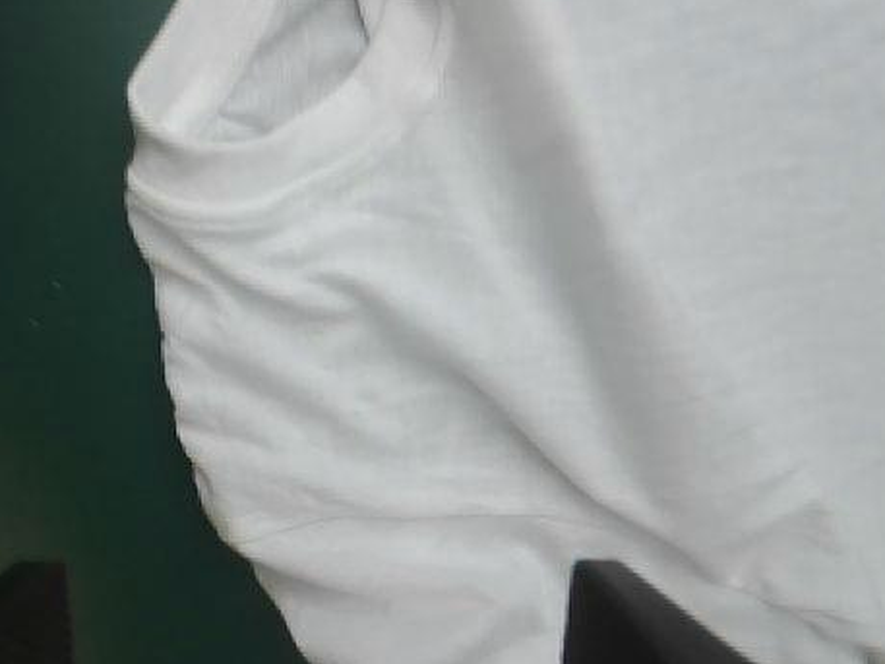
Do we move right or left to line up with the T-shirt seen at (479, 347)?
Right.

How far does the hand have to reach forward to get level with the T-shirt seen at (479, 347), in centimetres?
Roughly 16.9 cm.

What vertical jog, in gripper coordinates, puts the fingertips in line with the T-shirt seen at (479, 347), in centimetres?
Down 2.1 cm.

